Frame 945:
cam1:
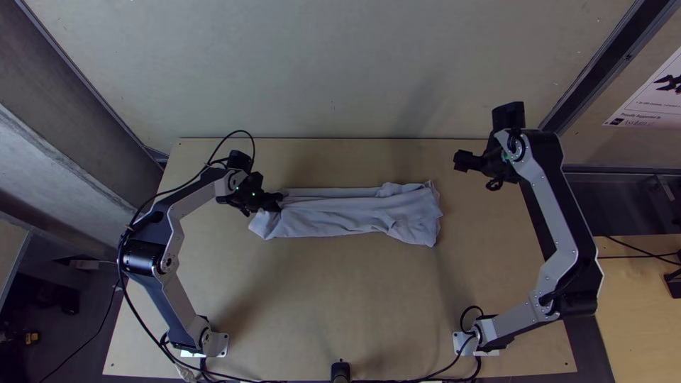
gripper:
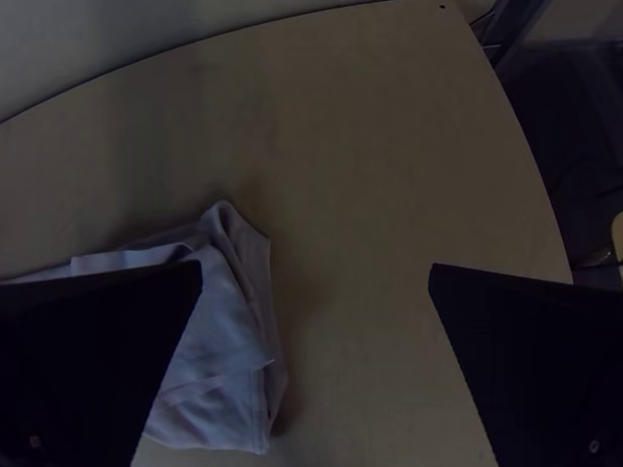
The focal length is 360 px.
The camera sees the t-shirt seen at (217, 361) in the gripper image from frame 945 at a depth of 27.8 cm.
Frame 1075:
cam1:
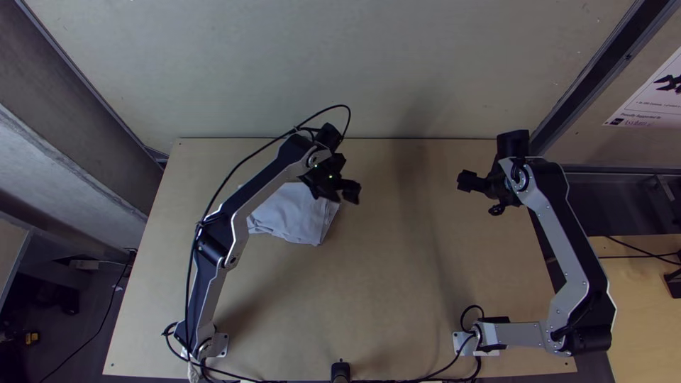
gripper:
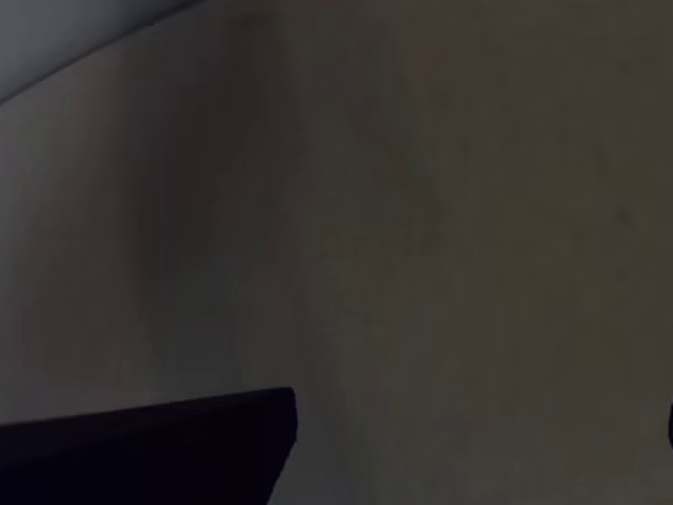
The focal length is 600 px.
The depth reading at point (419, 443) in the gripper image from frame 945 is 28.9 cm.
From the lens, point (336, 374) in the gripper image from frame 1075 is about 29.5 cm away.
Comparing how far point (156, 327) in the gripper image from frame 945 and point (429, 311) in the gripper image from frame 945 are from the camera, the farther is point (429, 311) in the gripper image from frame 945.
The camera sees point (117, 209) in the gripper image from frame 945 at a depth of 32.1 cm.
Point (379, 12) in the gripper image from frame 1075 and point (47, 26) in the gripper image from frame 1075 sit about 25.8 cm from each other.
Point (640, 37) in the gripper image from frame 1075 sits 30.6 cm from the camera.
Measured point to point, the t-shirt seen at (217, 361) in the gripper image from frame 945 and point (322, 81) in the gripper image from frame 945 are 27.8 cm apart.
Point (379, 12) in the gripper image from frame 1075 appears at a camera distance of 35.4 cm.
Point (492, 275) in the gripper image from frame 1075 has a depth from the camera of 28.9 cm.
